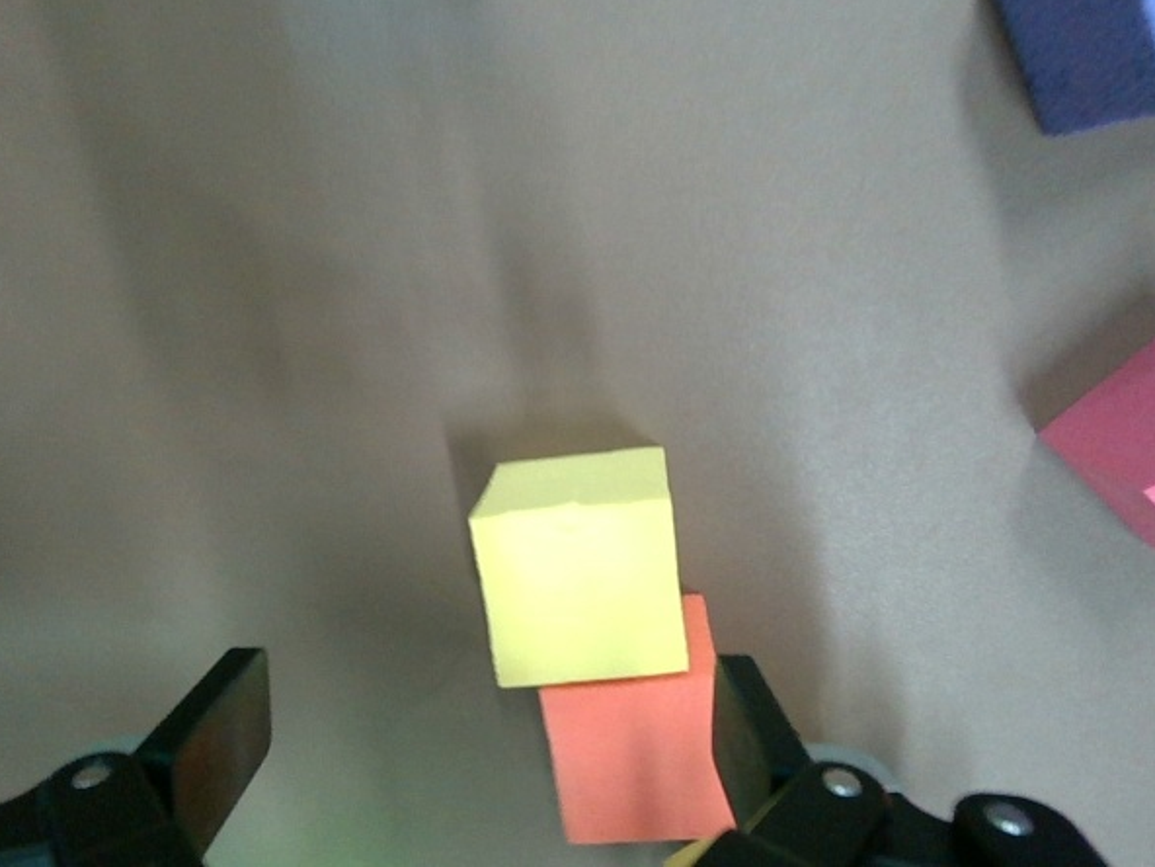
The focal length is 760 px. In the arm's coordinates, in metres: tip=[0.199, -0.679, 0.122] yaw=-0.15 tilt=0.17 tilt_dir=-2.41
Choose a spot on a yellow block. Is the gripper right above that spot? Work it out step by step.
Yellow block: at (576, 563)
Where the gripper would land: (531, 562)
Offset right in the image ≈ 0.014 m
Offset up in the image ≈ 0.000 m
Image right, in the arm's axes = (cos(yaw), sin(yaw)) = (cos(-0.15), sin(-0.15)) = (0.989, -0.149)
Image up, in the arm's axes = (-sin(yaw), cos(yaw)) = (0.149, 0.989)
Move = offset right × image right + offset up × image up = 0.014 × (0.989, -0.149) + 0.000 × (0.149, 0.989) = (0.014, -0.002) m
New position = tip + move = (0.199, -0.679) + (0.014, -0.002) = (0.213, -0.681) m
Length of the move = √(0.014² + (-0.002)²) = 0.014 m
Lined up (within 0.02 m)? 0.014 < 0.02, so yes
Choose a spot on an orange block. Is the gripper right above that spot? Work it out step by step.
Orange block: at (635, 752)
Where the gripper would land: (531, 562)
Offset right in the image ≈ 0.031 m
Offset up in the image ≈ -0.067 m
Image right, in the arm's axes = (cos(yaw), sin(yaw)) = (cos(-0.15), sin(-0.15)) = (0.989, -0.149)
Image up, in the arm's axes = (-sin(yaw), cos(yaw)) = (0.149, 0.989)
Move = offset right × image right + offset up × image up = 0.031 × (0.989, -0.149) + (-0.067) × (0.149, 0.989) = (0.021, -0.071) m
New position = tip + move = (0.199, -0.679) + (0.021, -0.071) = (0.220, -0.750) m
Length of the move = √(0.021² + (-0.071)²) = 0.074 m
Lined up (within 0.02 m)? 0.074 ≥ 0.02, so no
